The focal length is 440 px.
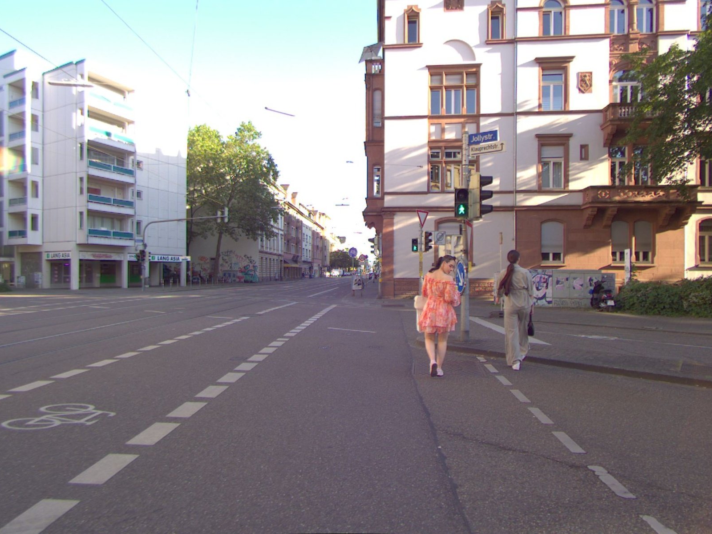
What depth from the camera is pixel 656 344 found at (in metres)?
9.09

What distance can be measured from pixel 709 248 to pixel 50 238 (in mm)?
47302

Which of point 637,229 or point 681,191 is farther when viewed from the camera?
point 637,229

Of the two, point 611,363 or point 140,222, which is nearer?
point 611,363

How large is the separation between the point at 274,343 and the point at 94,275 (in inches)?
1623

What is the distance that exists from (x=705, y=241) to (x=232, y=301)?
2487cm

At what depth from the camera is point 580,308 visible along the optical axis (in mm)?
17492

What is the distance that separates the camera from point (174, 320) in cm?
1243

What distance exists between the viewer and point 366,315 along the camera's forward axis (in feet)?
45.6

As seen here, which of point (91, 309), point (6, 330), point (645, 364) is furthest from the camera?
point (91, 309)

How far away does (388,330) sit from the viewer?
34.2ft

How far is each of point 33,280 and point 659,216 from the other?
154 ft

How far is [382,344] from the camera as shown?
8.31 meters

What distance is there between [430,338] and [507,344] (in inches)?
51.8

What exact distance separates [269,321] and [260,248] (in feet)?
172

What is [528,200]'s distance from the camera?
2384 centimetres

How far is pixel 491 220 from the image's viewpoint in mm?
24074

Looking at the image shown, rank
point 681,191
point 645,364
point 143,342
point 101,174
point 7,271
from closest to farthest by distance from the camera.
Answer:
point 645,364 < point 143,342 < point 681,191 < point 101,174 < point 7,271

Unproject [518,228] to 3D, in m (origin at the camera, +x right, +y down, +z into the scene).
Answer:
(8.74, -2.01, 23.85)

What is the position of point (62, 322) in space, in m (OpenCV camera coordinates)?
(-7.95, 1.45, 11.65)

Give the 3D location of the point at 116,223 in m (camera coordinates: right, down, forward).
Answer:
(-22.16, -3.87, 39.94)

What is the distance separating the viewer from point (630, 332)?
36.8ft

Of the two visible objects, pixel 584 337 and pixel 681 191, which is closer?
pixel 584 337
